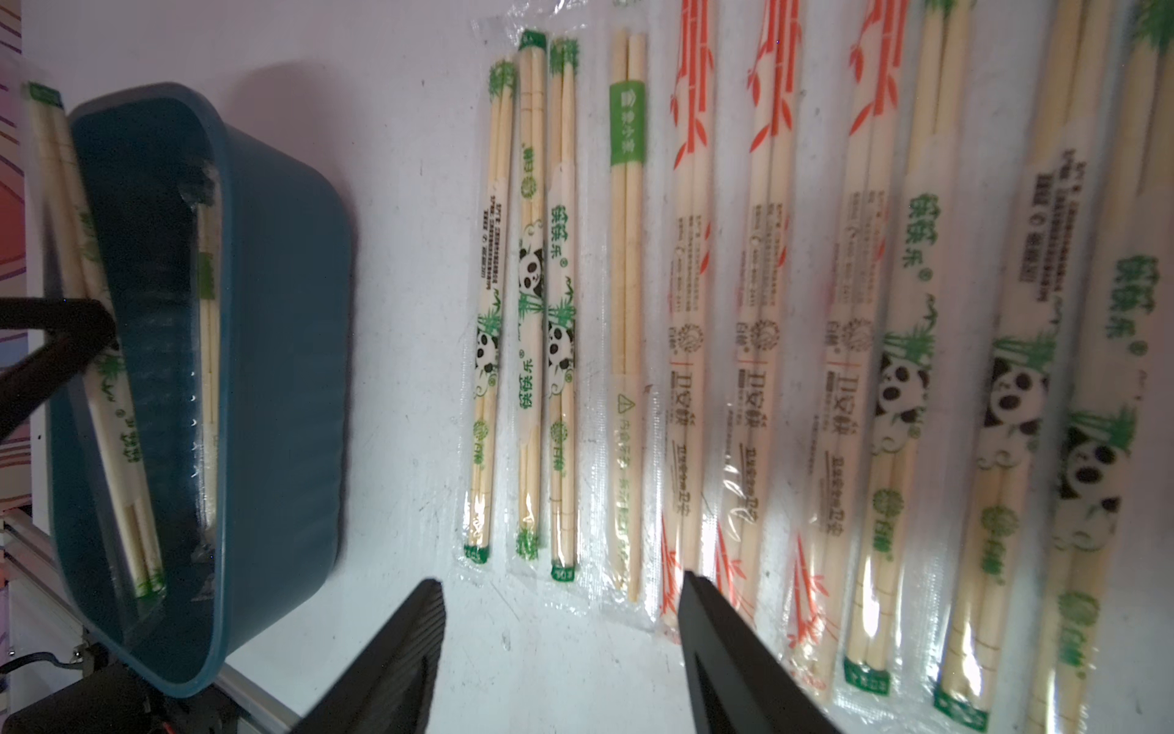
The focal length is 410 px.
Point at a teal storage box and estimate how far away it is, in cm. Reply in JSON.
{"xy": [153, 128], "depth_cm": 19.2}
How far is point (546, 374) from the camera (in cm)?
17.3
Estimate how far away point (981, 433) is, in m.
0.116
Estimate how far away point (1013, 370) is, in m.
0.111
